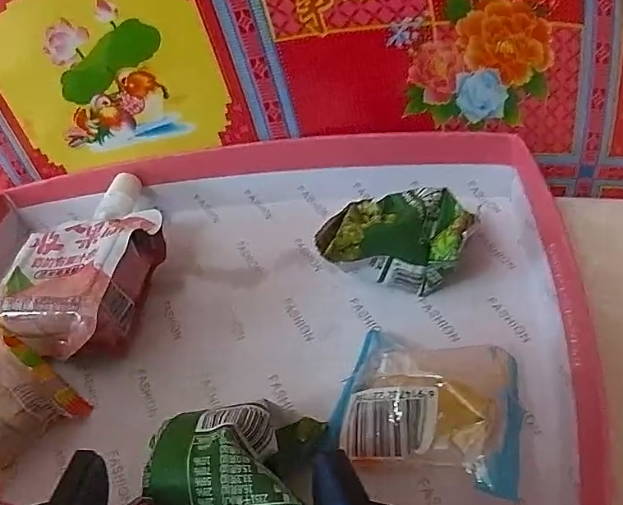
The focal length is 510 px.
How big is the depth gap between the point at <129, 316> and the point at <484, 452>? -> 7.1 cm
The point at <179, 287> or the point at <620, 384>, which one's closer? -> The point at <620, 384>
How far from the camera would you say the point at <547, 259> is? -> 16.9 cm
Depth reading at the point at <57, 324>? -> 17.3 cm
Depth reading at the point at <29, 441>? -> 16.0 cm
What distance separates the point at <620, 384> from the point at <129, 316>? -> 18.9 cm
